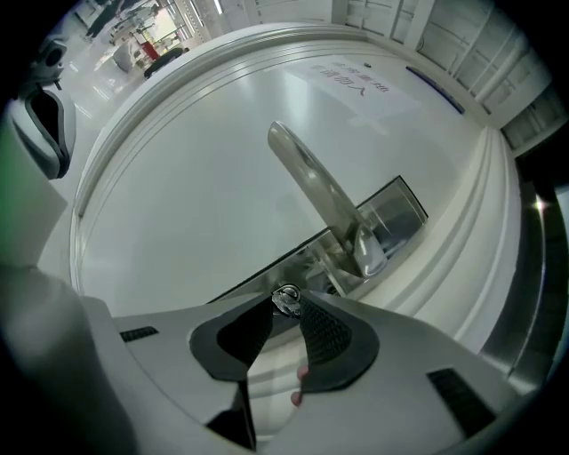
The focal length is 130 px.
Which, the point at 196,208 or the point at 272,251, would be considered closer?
the point at 272,251

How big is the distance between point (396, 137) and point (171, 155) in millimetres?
406

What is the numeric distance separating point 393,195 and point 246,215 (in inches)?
7.06

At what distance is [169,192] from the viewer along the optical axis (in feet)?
0.58

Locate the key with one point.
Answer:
(284, 299)

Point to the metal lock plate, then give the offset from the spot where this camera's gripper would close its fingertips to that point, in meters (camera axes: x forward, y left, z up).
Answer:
[391, 214], offset (0.024, -0.129, 0.066)

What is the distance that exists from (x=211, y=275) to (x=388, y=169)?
0.27m

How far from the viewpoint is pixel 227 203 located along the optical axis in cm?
15.9

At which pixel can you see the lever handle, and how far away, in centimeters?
(311, 173), 8.3 centimeters

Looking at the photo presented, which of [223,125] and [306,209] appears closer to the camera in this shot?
[306,209]

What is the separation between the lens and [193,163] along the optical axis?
18.1 centimetres

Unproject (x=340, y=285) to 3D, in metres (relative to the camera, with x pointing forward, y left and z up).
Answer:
(0.117, -0.053, -0.057)

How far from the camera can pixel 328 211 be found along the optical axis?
0.08 metres

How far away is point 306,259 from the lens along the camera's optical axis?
0.13 m

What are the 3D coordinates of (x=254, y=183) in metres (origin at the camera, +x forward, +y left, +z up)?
(0.161, 0.039, 0.053)

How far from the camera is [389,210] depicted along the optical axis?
0.432 feet

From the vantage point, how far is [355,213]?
0.244 ft

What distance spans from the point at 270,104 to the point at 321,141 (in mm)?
131

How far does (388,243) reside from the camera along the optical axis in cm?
12.5

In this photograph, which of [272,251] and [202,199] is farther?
[202,199]
